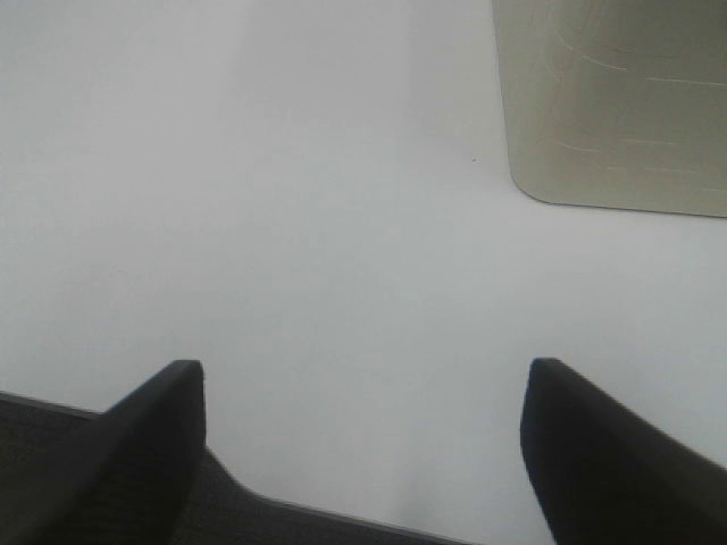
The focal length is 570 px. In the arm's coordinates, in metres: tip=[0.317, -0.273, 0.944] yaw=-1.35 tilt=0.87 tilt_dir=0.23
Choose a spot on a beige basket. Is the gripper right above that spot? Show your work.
Beige basket: at (613, 103)
Where the gripper would land: (355, 503)
Gap right in the picture ≈ 0.146 m
Gap up in the picture ≈ 0.203 m
Picture right, in the arm's axes = (cos(yaw), sin(yaw)) = (cos(-1.35), sin(-1.35)) = (0.219, -0.976)
Picture up, in the arm's axes = (-sin(yaw), cos(yaw)) = (0.976, 0.219)
Move = gap right × picture right + gap up × picture up = 0.146 × (0.219, -0.976) + 0.203 × (0.976, 0.219) = (0.230, -0.098) m
Goal = tip + move = (0.317, -0.273) + (0.230, -0.098) = (0.547, -0.371) m
Distance to move = √(0.230² + (-0.098)²) = 0.250 m
Lined up (within 0.02 m)? 0.250 ≥ 0.02, so no
